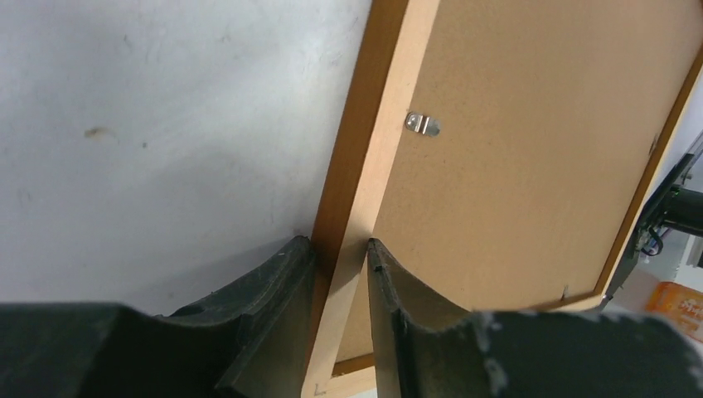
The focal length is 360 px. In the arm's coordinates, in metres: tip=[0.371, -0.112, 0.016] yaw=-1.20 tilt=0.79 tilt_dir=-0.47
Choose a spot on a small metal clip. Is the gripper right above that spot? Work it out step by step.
Small metal clip: pixel (420, 123)
Where the gripper would land: (337, 244)
Gap right in the image ≈ 0.052 m
Gap up in the image ≈ 0.044 m
Image right, in the arm's axes = (cos(yaw), sin(yaw)) = (cos(-1.20), sin(-1.20)) = (0.362, -0.932)
Image up, in the arm's axes = (-sin(yaw), cos(yaw)) = (0.932, 0.362)
Move = gap right × image right + gap up × image up = 0.052 × (0.362, -0.932) + 0.044 × (0.932, 0.362) = (0.060, -0.033) m
Goal = tip + move = (0.371, -0.112) + (0.060, -0.033) = (0.431, -0.145) m
Length of the move = √(0.060² + (-0.033)²) = 0.068 m
Lined up (within 0.02 m)? 0.068 ≥ 0.02, so no
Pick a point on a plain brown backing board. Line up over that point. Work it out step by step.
Plain brown backing board: pixel (552, 75)
Where the gripper would land: (337, 244)
Gap right in the image ≈ 0.166 m
Gap up in the image ≈ 0.063 m
Image right, in the arm's axes = (cos(yaw), sin(yaw)) = (cos(-1.20), sin(-1.20)) = (0.362, -0.932)
Image up, in the arm's axes = (-sin(yaw), cos(yaw)) = (0.932, 0.362)
Move = gap right × image right + gap up × image up = 0.166 × (0.362, -0.932) + 0.063 × (0.932, 0.362) = (0.119, -0.132) m
Goal = tip + move = (0.371, -0.112) + (0.119, -0.132) = (0.490, -0.244) m
Length of the move = √(0.119² + (-0.132)²) = 0.178 m
Lined up before the move (within 0.02 m)? 0.178 ≥ 0.02, so no
